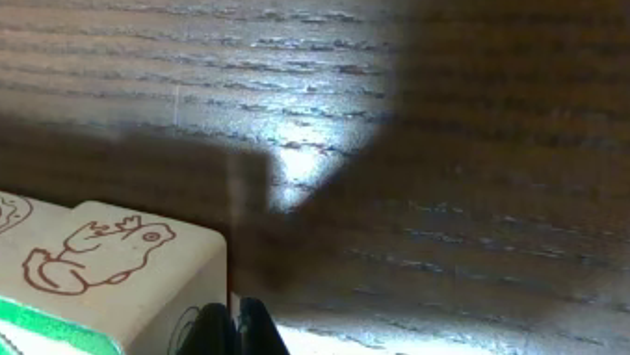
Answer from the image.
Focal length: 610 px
Query: how far is the surface at (510, 62) from the surface at (294, 261) in real life
A. 0.093 metres
B. 0.198 metres
C. 0.043 metres
D. 0.020 metres
Result: C
Query: Estimate how far from the lens the surface at (294, 261) is.
A. 0.211 metres
B. 0.097 metres
Result: B
Query: Give me the range from the camera to the surface at (110, 261).
A. 0.409 metres
B. 0.191 metres
C. 0.089 metres
Result: C
Query: What's the z-distance of the surface at (296, 0) from the camera?
A. 0.081 metres
B. 0.045 metres
Result: A
